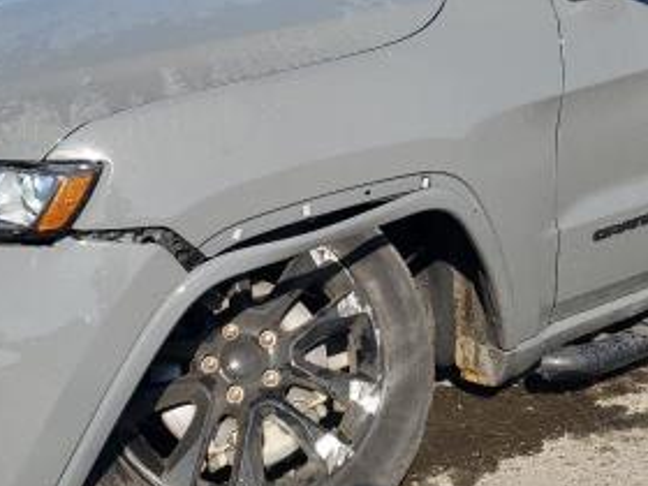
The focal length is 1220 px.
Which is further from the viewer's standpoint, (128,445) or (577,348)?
(577,348)

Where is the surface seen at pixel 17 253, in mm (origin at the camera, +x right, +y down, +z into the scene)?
(-572, 17, 2335)

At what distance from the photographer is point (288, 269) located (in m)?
2.72

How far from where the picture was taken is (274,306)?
2748 mm

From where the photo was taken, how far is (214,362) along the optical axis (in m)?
2.73

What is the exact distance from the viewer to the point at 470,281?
308 cm

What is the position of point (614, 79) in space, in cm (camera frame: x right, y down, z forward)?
(74, -42, 307)

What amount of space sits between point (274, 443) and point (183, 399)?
0.36m

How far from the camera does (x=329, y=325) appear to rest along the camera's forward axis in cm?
283

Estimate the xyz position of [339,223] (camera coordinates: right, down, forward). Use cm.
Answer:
(3, -4, 265)

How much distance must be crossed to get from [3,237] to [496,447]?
1.68m

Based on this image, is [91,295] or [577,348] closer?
[91,295]

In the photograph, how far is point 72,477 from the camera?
8.12ft

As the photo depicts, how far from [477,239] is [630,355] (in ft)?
2.40

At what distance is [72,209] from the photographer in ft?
7.64

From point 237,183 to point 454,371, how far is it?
48.1 inches

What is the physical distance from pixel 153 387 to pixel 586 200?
120 centimetres

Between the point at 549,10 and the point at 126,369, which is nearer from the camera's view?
the point at 126,369

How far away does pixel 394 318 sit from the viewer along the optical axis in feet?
9.47

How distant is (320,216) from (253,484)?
657 mm

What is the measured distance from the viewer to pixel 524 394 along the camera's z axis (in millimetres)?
3831
